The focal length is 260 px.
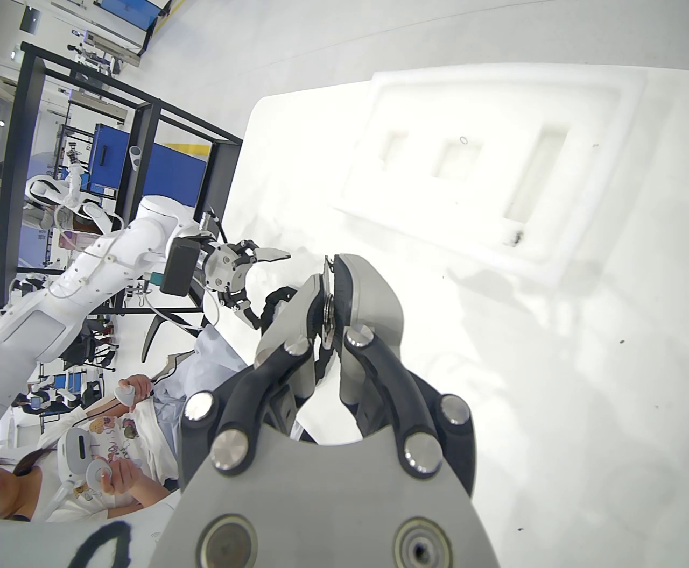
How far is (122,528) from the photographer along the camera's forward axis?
0.330 m

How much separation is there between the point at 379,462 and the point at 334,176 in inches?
18.04

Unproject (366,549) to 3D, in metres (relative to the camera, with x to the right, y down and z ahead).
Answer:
(0.006, 0.051, 0.045)

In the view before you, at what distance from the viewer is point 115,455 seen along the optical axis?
70.0 cm

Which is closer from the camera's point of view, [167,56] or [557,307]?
[557,307]

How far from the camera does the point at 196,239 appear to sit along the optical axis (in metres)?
0.392

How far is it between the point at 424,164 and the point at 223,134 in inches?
35.91

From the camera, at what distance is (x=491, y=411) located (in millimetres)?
281

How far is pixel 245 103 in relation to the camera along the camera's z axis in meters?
1.778

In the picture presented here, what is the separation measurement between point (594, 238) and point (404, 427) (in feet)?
1.002

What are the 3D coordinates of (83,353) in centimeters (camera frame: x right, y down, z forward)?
(-348.9, 106.0, 339.7)

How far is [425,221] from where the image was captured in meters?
0.311

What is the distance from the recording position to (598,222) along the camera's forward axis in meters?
0.235

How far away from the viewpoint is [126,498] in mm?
678

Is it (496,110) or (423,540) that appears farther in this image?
(496,110)

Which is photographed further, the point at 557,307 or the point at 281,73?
the point at 281,73

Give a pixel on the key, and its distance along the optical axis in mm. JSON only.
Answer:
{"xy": [327, 312], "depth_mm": 120}

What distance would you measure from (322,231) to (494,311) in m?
0.299
